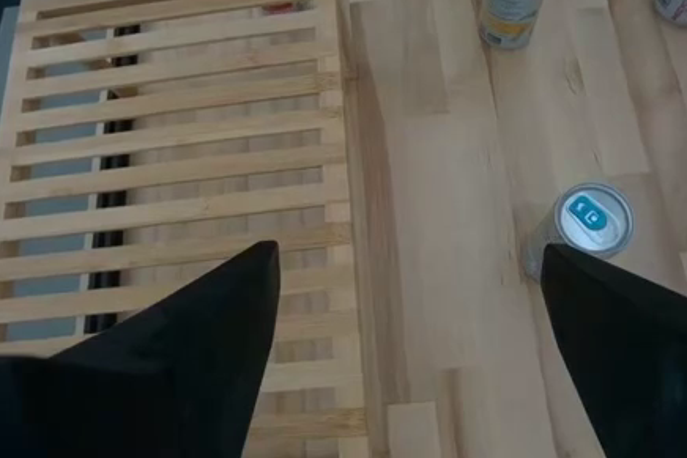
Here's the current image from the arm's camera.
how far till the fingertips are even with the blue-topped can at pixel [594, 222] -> 21.4 cm.
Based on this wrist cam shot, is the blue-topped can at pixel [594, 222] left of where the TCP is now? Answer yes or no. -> No.
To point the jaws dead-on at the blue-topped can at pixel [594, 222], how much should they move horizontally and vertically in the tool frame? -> Right 13.3 cm; down 8.5 cm.
